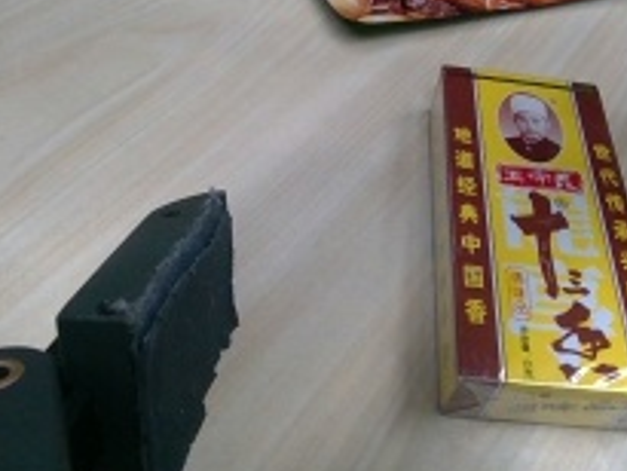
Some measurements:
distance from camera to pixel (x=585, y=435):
181mm
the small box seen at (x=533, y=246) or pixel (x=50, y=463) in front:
pixel (x=50, y=463)
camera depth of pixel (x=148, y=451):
74mm
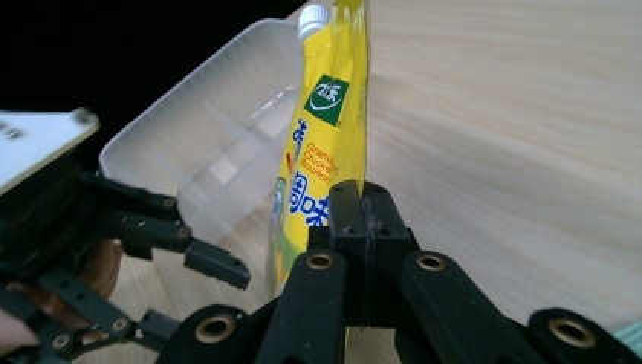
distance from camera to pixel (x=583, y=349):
50mm
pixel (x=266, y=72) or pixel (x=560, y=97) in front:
pixel (x=560, y=97)
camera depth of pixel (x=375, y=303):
79mm
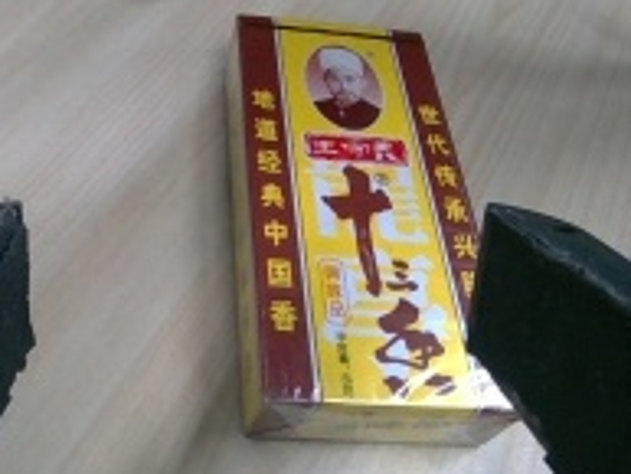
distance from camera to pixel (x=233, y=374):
174mm
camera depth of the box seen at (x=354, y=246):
173mm
